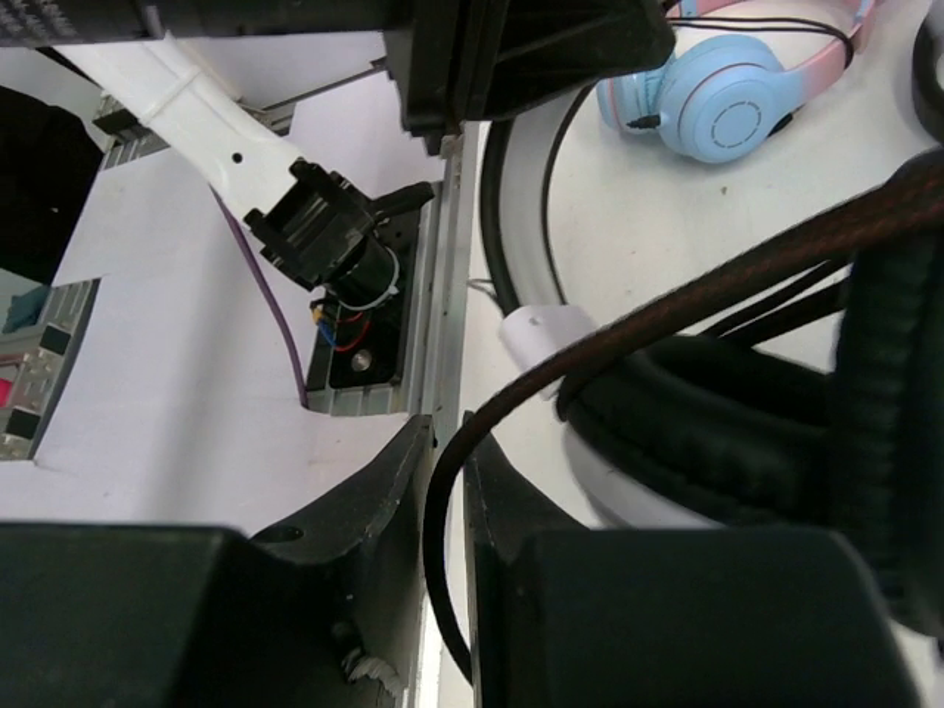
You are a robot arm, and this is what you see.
Would the headphones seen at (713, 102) survive a crop that discards everything to the right of the gripper? Answer: no
If the camera fired its flash, would the ear cup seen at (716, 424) catch less of that light than the headphones? Answer: no
Reading the photo as a north-up map, which of the headphones or the ear cup would you reach first when walking in from its northern edge? Answer: the headphones
